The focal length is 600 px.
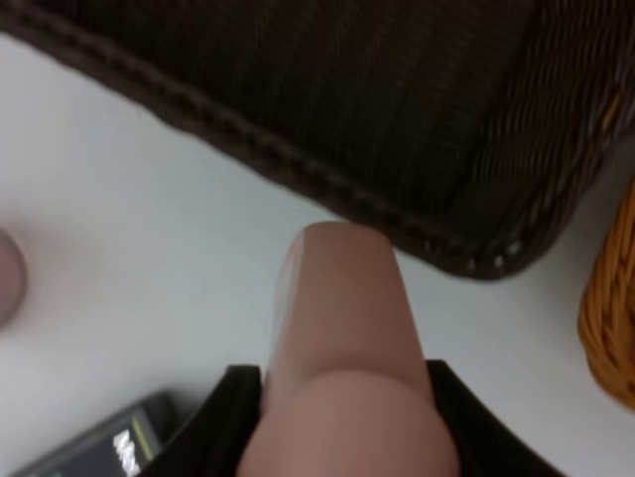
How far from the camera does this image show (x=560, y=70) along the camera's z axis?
278 mm

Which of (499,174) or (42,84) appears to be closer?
(499,174)

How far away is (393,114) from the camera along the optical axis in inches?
12.72

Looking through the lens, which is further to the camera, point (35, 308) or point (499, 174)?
point (35, 308)

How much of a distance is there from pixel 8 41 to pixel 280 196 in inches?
6.86

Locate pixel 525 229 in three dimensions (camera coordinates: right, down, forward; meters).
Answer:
(0.075, -0.004, 0.222)

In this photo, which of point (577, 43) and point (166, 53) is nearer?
point (577, 43)

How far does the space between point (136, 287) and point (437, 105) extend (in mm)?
189

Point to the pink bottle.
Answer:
[342,329]

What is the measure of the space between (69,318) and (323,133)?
0.560 feet

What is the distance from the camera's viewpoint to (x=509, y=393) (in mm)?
320

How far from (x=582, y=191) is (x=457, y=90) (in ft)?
0.401

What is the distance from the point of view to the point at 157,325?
33.0cm

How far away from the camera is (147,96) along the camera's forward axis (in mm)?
221

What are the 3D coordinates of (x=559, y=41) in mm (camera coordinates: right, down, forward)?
(115, -96, 295)

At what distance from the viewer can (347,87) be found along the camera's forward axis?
324 mm

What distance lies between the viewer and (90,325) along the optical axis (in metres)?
0.332

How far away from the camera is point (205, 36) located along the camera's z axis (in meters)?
0.325
